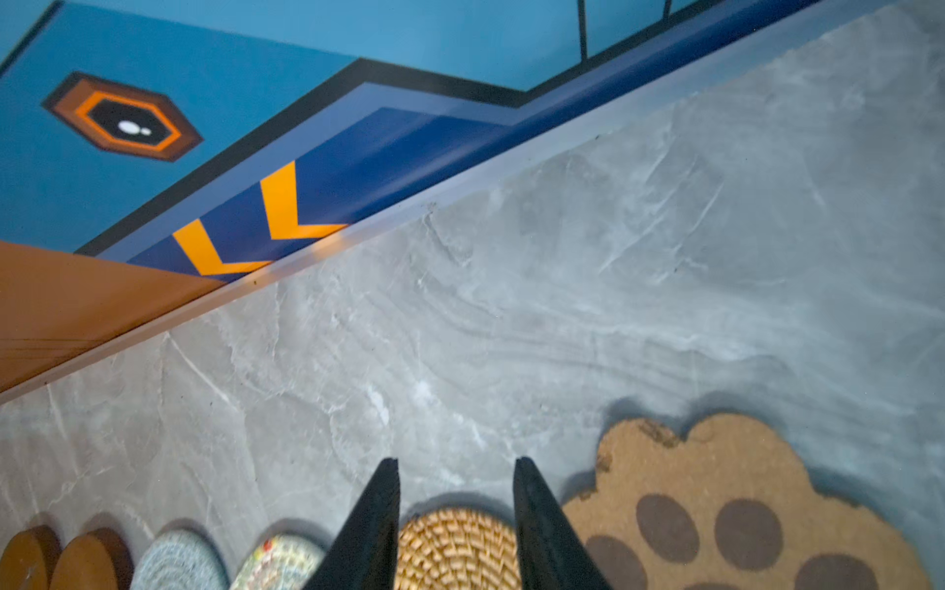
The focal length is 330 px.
Horizontally, the paw-print coaster at (704, 513) is offset from the gripper to the right.
From the end effector fingertips to the tan woven round at (454, 545) it is 10.1 cm.
The remaining forward travel before the fingers are even with the paw-print coaster at (704, 513) is 1.6 cm.
